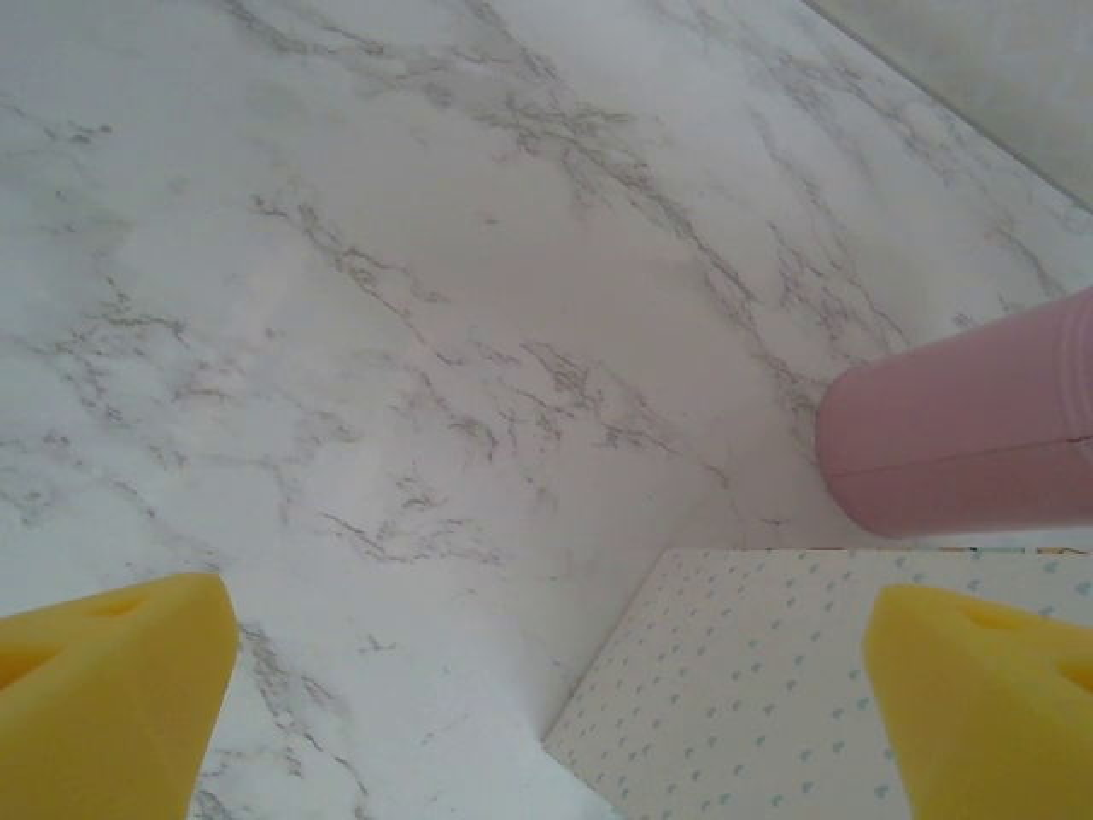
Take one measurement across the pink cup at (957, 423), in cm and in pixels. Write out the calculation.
Actual size ~ 9.5 cm
Edges: (952, 339), (965, 530)
Apparent size = sqrt((965 - 952)**2 + (530 - 339)**2) = 191 px
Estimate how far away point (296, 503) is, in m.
0.28
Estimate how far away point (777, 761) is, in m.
0.19
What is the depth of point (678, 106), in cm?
40.1
